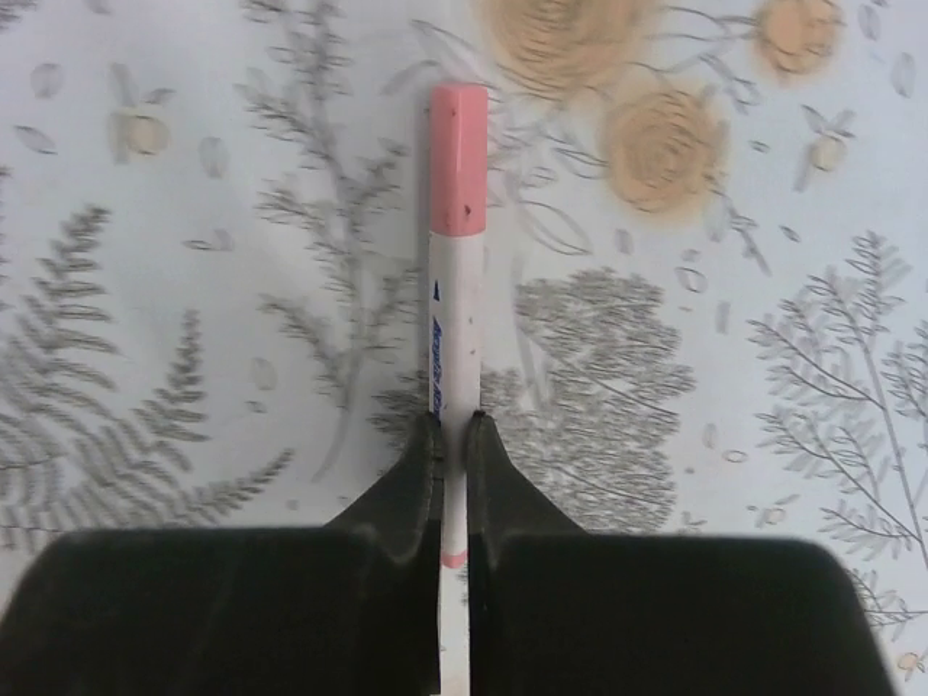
longest dimension the pink cap near (x=458, y=105)
In centimeters, please.
3.1 cm
Looking at the pink cap near (x=458, y=105), how wide is it (centimeters)?
1.2 cm
Depth reading at the pink cap near (x=458, y=105) (centimeters)?
11.8 cm
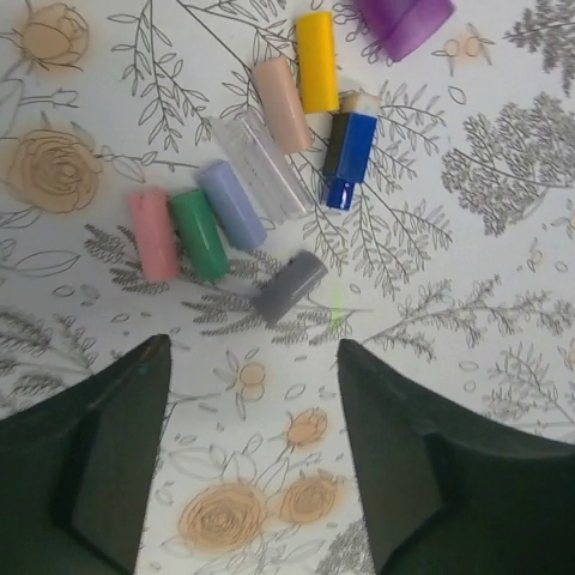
longest dimension the pink pen near (x=153, y=228)
In centimeters, please.
3.0 cm
Looking at the small green pen cap, how wide is it (centimeters)?
1.2 cm
Depth reading at the pink pen near (x=153, y=228) (centimeters)?
15.4 cm
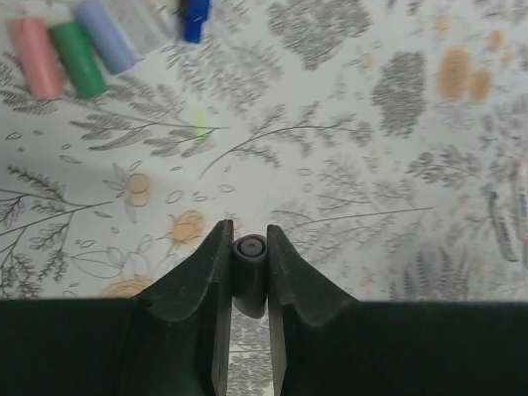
Depth reading at the small green pen cap (centimeters)?
15.5 cm
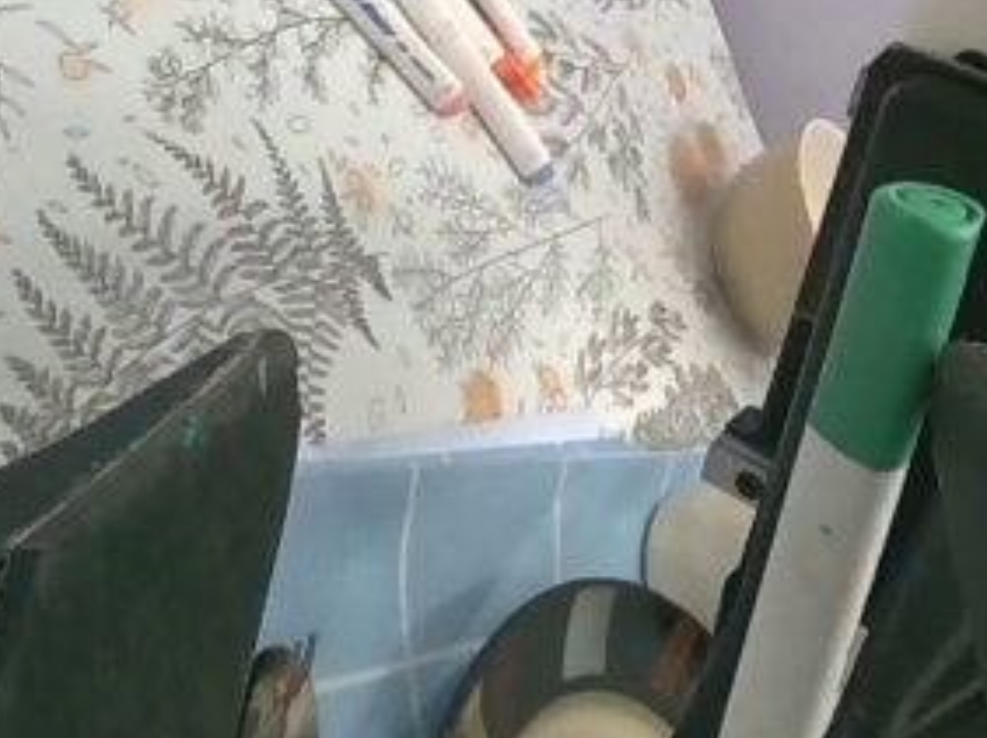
Depth reading at the small green pen cap near (x=911, y=257) (centimeters)?
14.4 cm
